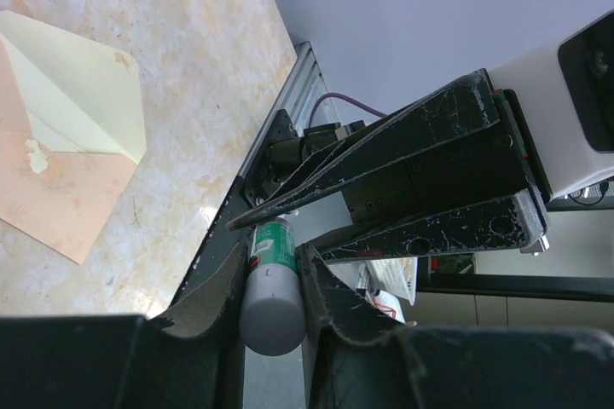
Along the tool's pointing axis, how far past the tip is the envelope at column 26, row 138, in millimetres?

135

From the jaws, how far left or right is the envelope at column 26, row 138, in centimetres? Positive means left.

+18.9

